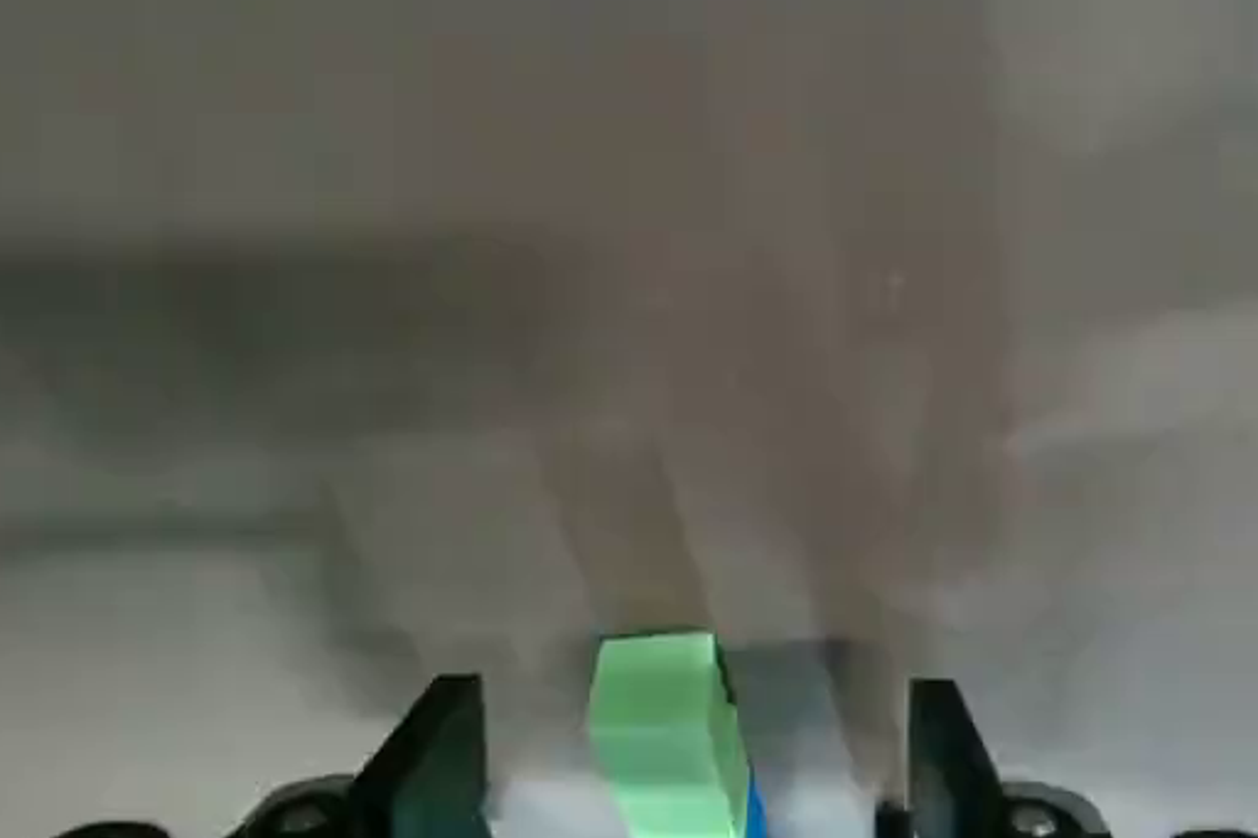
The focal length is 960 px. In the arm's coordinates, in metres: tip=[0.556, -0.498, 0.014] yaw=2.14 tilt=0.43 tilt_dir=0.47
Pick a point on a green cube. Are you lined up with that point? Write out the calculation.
Green cube: pixel (664, 748)
Where the gripper would land: (700, 711)
Offset right in the image ~ -0.005 m
Offset up in the image ~ 0.002 m
Image right, in the arm's axes = (cos(yaw), sin(yaw)) = (cos(2.14), sin(2.14)) = (-0.539, 0.842)
Image up, in the arm's axes = (-sin(yaw), cos(yaw)) = (-0.842, -0.539)
Move = offset right * image right + offset up * image up = -0.005 * (-0.539, 0.842) + 0.002 * (-0.842, -0.539) = (0.001, -0.005) m
Goal = tip + move = (0.556, -0.498) + (0.001, -0.005) = (0.557, -0.503) m
Distance to move = sqrt(0.001**2 + (-0.005)**2) = 0.005 m
Lined up (within 0.02 m)? 0.005 < 0.02, so yes
